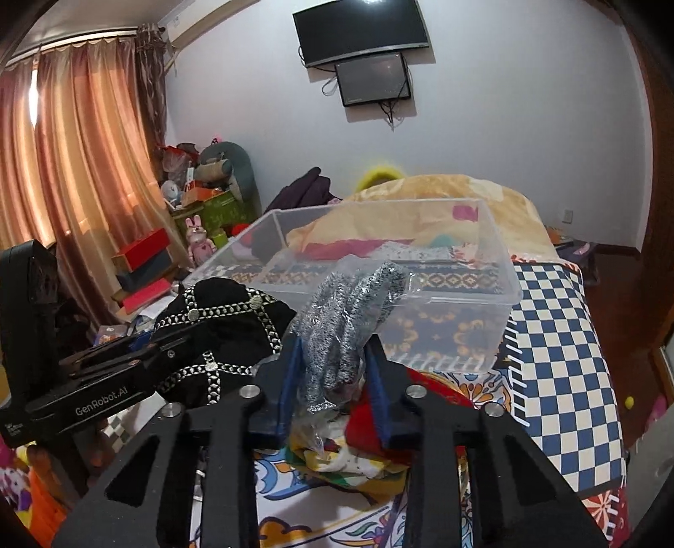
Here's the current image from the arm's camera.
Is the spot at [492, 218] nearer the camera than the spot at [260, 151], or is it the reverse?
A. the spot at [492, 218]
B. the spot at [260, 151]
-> A
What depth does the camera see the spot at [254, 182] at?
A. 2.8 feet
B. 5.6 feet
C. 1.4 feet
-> B
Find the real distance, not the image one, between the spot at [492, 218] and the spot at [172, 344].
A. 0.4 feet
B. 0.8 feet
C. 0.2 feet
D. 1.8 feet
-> B
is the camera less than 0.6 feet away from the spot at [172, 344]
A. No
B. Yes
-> B
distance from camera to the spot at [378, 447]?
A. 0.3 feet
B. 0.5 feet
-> A
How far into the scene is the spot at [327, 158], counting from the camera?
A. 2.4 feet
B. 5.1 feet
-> B
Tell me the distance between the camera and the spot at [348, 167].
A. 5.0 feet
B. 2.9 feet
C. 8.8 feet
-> A
